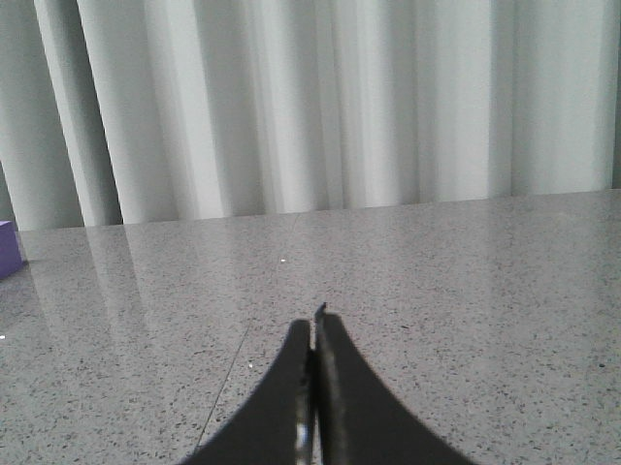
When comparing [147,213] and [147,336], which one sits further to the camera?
[147,213]

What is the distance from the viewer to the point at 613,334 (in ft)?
1.068

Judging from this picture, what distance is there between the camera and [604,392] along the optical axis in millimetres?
271

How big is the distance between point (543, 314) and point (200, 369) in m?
0.254

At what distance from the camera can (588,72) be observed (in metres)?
0.635

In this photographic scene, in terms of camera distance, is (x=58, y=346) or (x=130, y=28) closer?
(x=58, y=346)

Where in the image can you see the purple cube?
[8, 248]

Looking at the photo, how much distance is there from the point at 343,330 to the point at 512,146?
0.672 m

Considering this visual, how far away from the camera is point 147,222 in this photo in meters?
0.755

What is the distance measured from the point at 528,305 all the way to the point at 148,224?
1.819 feet

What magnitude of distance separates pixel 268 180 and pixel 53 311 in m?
0.364

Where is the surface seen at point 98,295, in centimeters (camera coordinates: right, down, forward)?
(-20.9, 7.5, 48.1)

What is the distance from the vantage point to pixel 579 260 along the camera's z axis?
1.474 ft

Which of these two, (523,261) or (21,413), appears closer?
(21,413)

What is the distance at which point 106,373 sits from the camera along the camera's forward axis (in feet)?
1.118

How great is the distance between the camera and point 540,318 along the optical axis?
355mm

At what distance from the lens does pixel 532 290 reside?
0.399 meters

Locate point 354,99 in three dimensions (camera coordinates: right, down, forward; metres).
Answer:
(0.067, -0.172, 0.674)
